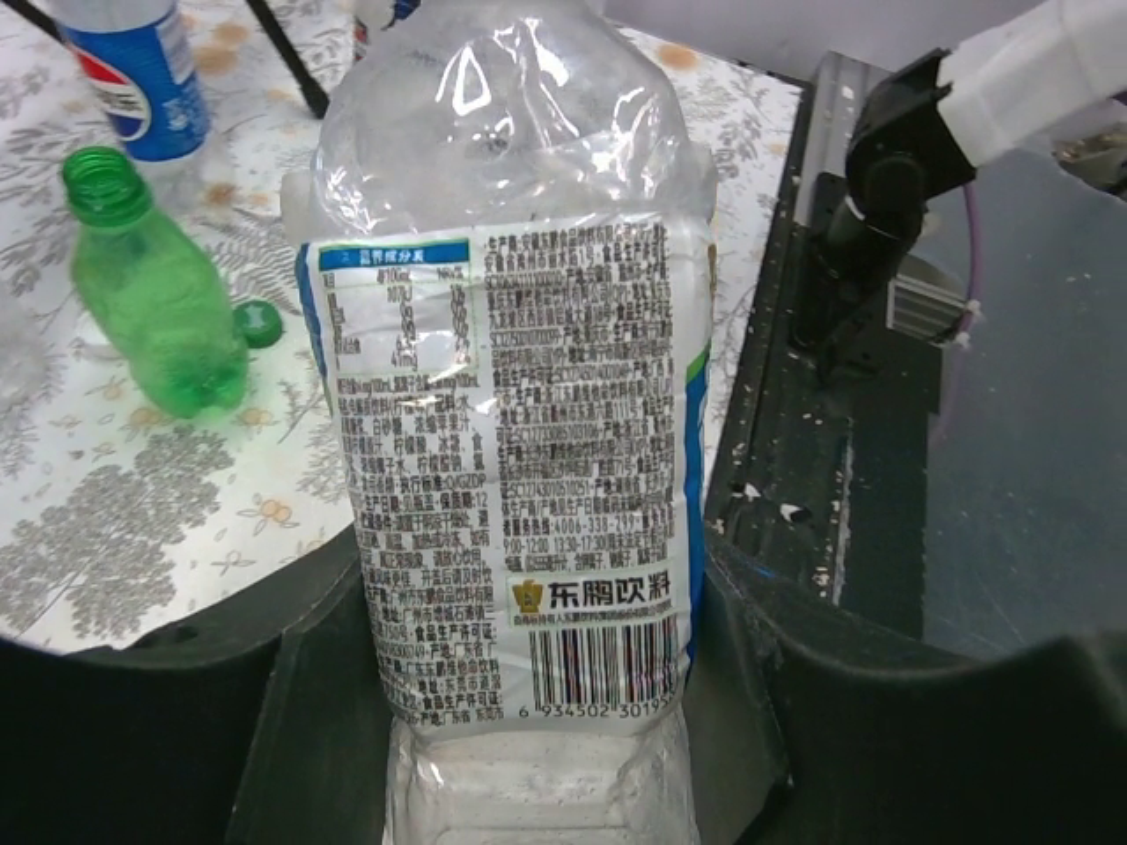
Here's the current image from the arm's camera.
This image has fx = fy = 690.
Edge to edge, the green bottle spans 5.6 centimetres.
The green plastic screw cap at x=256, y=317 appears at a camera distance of 42.1 centimetres.
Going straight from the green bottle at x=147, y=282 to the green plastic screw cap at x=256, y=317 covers 12.0 centimetres.
